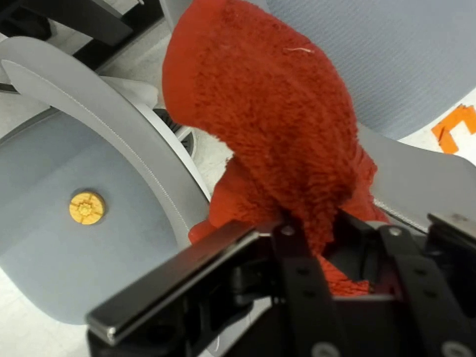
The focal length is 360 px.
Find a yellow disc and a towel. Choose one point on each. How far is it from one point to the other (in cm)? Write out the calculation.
Yellow disc: at (85, 206), depth ≈ 78.0 cm
Towel: at (283, 176), depth ≈ 15.0 cm
Offset across the image ≈ 35.4 cm
Depth offset = 78.0 - 15.0 = 63.0 cm
Total distance = √(offset across the image² + depth offset²) = √(35.4² + 63.0²) = 72.3 cm
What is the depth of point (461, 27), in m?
0.658
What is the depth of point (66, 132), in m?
0.767
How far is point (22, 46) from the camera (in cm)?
34.2
